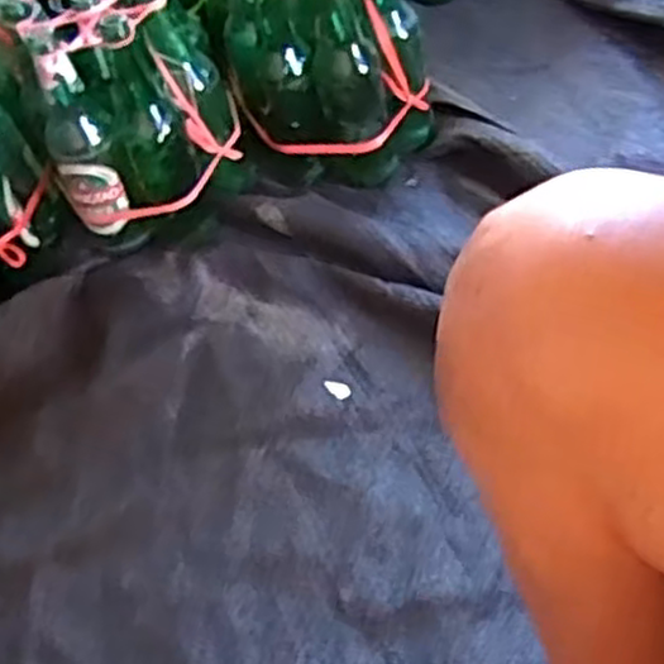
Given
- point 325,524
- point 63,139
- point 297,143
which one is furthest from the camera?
point 297,143

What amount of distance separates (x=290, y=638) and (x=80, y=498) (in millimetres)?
242

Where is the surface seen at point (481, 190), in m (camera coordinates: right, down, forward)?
(0.168, -0.159, 1.009)

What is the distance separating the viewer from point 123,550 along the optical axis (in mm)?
843

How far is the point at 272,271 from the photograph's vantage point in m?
0.984

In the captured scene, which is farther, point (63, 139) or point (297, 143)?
point (297, 143)

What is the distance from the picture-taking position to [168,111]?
92.0cm

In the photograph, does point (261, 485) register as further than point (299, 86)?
No

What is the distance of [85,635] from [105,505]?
0.119 m

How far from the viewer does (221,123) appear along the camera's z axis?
3.192 feet

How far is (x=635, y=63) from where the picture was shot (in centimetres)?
112.2

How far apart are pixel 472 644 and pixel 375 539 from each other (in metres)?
0.121

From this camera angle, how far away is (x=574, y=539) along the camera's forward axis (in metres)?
0.386

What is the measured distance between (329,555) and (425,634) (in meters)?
0.107

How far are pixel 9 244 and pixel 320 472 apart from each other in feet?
1.297

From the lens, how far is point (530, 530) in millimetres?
404

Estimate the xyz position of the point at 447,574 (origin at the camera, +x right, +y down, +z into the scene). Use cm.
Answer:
(9.8, 20.3, 77.2)

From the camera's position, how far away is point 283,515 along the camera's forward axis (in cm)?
83.3

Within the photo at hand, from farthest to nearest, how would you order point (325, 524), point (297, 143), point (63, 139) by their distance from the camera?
point (297, 143) > point (63, 139) > point (325, 524)

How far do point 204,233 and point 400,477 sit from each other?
0.375 meters

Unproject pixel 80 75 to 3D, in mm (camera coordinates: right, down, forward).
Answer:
(-240, -249, 893)

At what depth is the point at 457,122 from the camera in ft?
3.433
